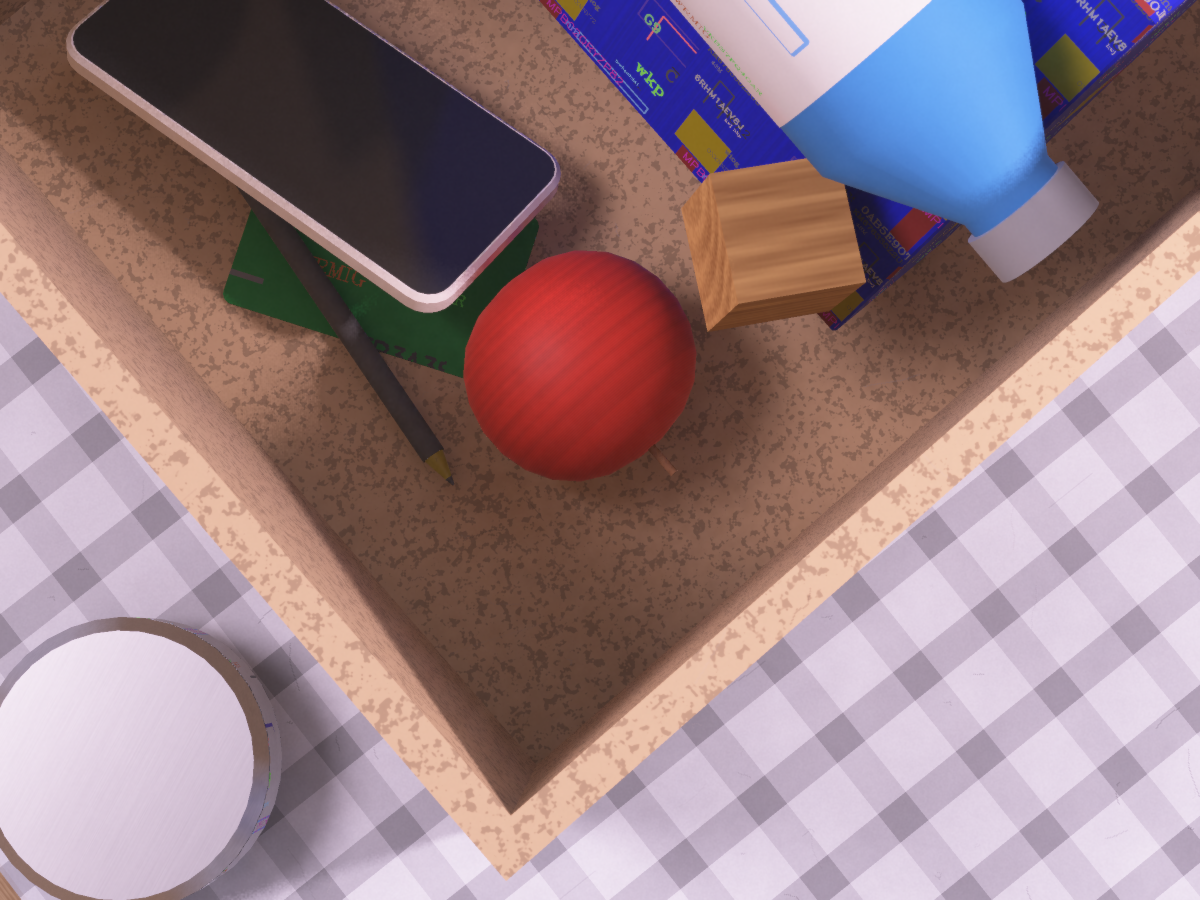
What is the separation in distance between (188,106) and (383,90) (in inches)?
2.28

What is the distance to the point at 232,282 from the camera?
71.1cm

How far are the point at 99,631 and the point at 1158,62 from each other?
1.196ft

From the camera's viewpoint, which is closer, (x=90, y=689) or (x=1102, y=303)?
(x=1102, y=303)

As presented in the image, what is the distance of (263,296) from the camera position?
27.96 inches

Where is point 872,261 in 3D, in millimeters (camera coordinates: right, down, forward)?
(77, -53, 654)

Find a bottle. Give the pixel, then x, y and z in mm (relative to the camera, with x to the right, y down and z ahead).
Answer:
[911, 109], at (72, -78, 532)

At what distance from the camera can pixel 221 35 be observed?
0.694 metres

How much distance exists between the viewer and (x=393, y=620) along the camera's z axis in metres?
0.629

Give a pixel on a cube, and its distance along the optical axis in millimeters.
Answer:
(771, 244), 615 millimeters

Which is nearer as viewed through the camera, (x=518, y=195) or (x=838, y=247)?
(x=838, y=247)

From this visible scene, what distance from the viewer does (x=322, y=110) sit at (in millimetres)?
686

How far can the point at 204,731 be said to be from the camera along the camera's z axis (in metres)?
0.668

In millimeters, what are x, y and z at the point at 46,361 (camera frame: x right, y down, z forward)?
(-170, -27, 712)

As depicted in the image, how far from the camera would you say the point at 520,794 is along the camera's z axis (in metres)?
0.551

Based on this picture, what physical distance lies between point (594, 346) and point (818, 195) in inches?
2.95

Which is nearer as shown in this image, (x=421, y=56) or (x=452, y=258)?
(x=452, y=258)

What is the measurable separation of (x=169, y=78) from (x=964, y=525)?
0.898 feet

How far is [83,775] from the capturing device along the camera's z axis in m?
0.666
